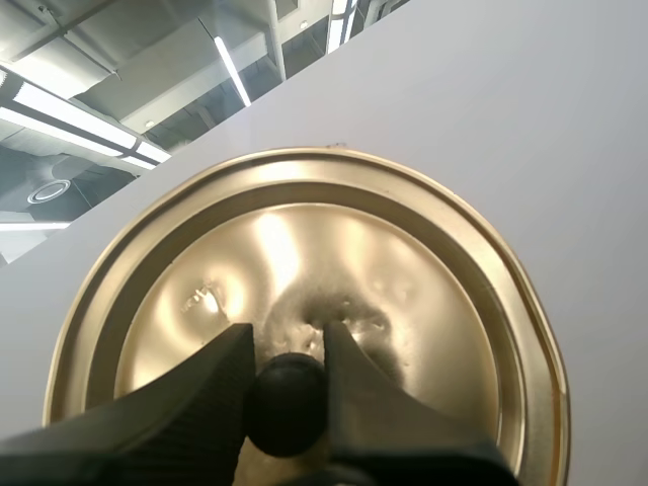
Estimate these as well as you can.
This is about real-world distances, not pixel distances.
The direct distance between the spot at pixel (505, 192) and the spot at pixel (443, 57) works out to 15 centimeters.
The direct distance between the spot at pixel (567, 142) and the spot at pixel (597, 22) works out to 14 centimeters.
The direct distance between the spot at pixel (0, 185) and the spot at pixel (116, 61) works out to 80 centimeters.
In camera coordinates, the spot at pixel (0, 185) has a depth of 113 centimeters.
The spot at pixel (602, 186) sits 32 centimeters from the camera.
As for the spot at pixel (567, 142) and the spot at pixel (116, 61), the farther away is the spot at pixel (116, 61).
Along the camera's viewing axis, the spot at pixel (597, 22) is 37 centimeters out.
The spot at pixel (505, 192) has a depth from the camera of 33 centimeters.
